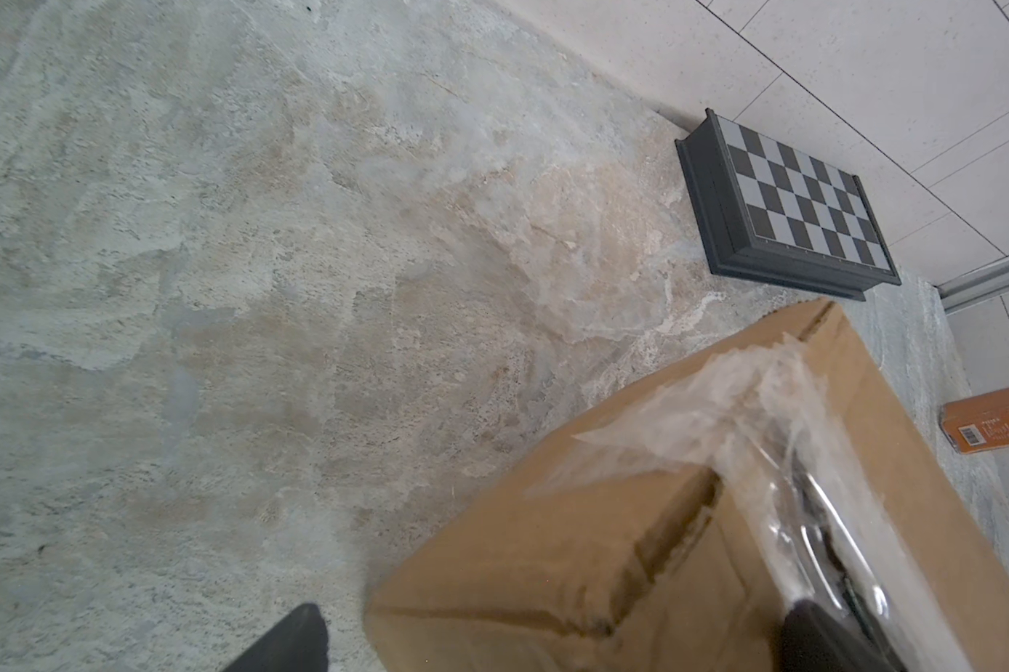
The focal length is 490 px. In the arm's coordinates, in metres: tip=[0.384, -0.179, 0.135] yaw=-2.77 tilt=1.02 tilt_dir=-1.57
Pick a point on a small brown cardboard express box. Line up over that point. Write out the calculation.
Small brown cardboard express box: at (578, 621)
Spot straight below the gripper: (547, 631)
Offset right in the image: about -0.006 m, after correcting for the viewing angle (in raw pixels, the point is right of the landing spot)
Offset up in the image: about 0.002 m
Image right, in the arm's axes = (cos(yaw), sin(yaw)) = (cos(-2.77), sin(-2.77)) = (-0.932, -0.363)
Image up, in the arm's axes = (-sin(yaw), cos(yaw)) = (0.363, -0.932)
Move = offset right * image right + offset up * image up = -0.006 * (-0.932, -0.363) + 0.002 * (0.363, -0.932) = (0.006, 0.000) m
New position = tip + move = (0.384, -0.179) + (0.006, 0.000) = (0.390, -0.179) m
Length of the move = sqrt(0.006^2 + 0.000^2) = 0.006 m
Lined up to begin with (within 0.02 m)? 0.006 < 0.02, so yes
